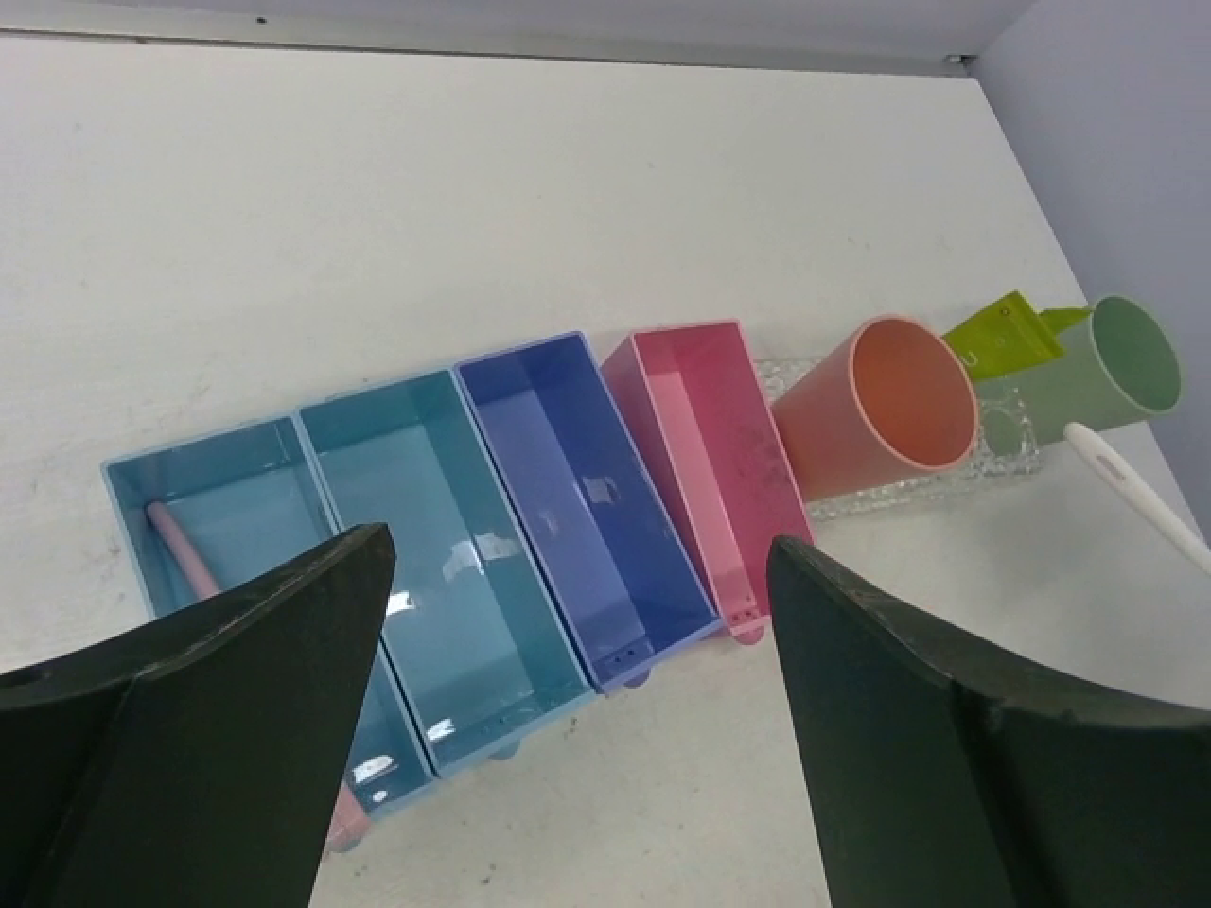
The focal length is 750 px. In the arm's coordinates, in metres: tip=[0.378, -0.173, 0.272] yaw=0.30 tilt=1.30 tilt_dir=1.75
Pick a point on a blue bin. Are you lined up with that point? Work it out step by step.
Blue bin: at (481, 653)
Where the gripper would land if it went straight down: (390, 672)
Offset right in the picture ~ 0.044 m
Offset up in the picture ~ 0.011 m
Picture right, in the arm's axes = (cos(yaw), sin(yaw)) = (cos(0.30), sin(0.30)) = (0.955, 0.296)
Picture up, in the arm's axes = (-sin(yaw), cos(yaw)) = (-0.296, 0.955)
Move = offset right * picture right + offset up * picture up = 0.044 * (0.955, 0.296) + 0.011 * (-0.296, 0.955) = (0.039, 0.024) m
New position = tip + move = (0.378, -0.173) + (0.039, 0.024) = (0.417, -0.149) m
Distance to move = sqrt(0.039**2 + 0.024**2) = 0.046 m
Lined up (within 0.02 m)? 0.046 >= 0.02, so no
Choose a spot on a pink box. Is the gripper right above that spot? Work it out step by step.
Pink box: at (687, 392)
Where the gripper would land if it went straight down: (390, 672)
Offset right in the picture ~ 0.164 m
Offset up in the picture ~ 0.184 m
Picture right, in the arm's axes = (cos(yaw), sin(yaw)) = (cos(0.30), sin(0.30)) = (0.955, 0.296)
Picture up, in the arm's axes = (-sin(yaw), cos(yaw)) = (-0.296, 0.955)
Move = offset right * picture right + offset up * picture up = 0.164 * (0.955, 0.296) + 0.184 * (-0.296, 0.955) = (0.102, 0.224) m
New position = tip + move = (0.378, -0.173) + (0.102, 0.224) = (0.480, 0.051) m
Distance to move = sqrt(0.102**2 + 0.224**2) = 0.246 m
Lined up (within 0.02 m)? 0.246 >= 0.02, so no
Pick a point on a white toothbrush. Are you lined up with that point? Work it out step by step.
White toothbrush: at (1090, 445)
Where the gripper would land if it went straight down: (390, 672)
Offset right in the picture ~ 0.343 m
Offset up in the picture ~ 0.126 m
Picture right, in the arm's axes = (cos(yaw), sin(yaw)) = (cos(0.30), sin(0.30)) = (0.955, 0.296)
Picture up, in the arm's axes = (-sin(yaw), cos(yaw)) = (-0.296, 0.955)
Move = offset right * picture right + offset up * picture up = 0.343 * (0.955, 0.296) + 0.126 * (-0.296, 0.955) = (0.290, 0.222) m
New position = tip + move = (0.378, -0.173) + (0.290, 0.222) = (0.668, 0.049) m
Distance to move = sqrt(0.290**2 + 0.222**2) = 0.365 m
Lined up (within 0.02 m)? 0.365 >= 0.02, so no
